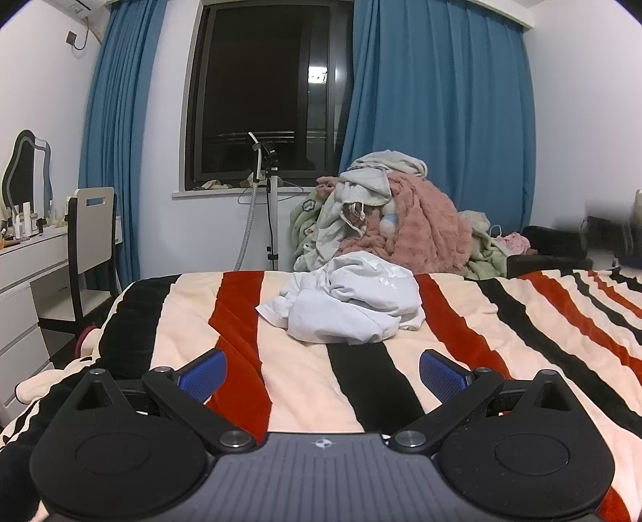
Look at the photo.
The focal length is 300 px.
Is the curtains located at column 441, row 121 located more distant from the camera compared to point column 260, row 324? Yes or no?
yes
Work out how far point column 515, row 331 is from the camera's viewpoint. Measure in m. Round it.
0.52 m
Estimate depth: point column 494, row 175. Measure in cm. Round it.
171 cm
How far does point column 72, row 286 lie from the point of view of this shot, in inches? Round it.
37 in
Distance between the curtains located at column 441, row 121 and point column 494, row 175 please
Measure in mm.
533 mm
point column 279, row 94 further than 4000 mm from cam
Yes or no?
no
